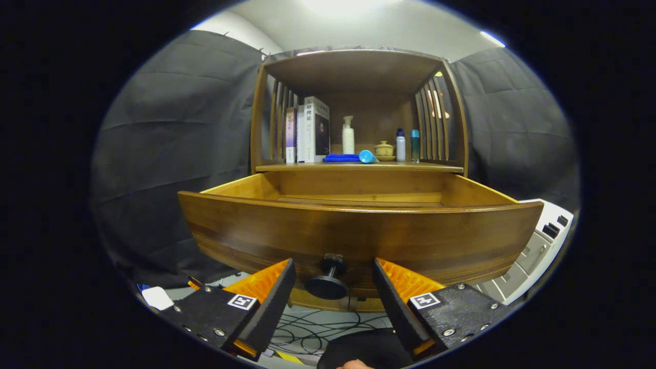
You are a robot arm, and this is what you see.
camera range to the spot at pixel (442, 202) ... 15.5 in
the spot at pixel (441, 274) range from camera ... 5.4 in
lens-to-spot at pixel (336, 248) distance ... 5.8 in
which nearer the spot at pixel (231, 299) vs the spot at pixel (440, 150) ... the spot at pixel (231, 299)
sensor-to-spot at pixel (220, 181) distance ... 32.2 in
Distance (the spot at pixel (440, 150), the spot at pixel (441, 274)) ... 18.1 in
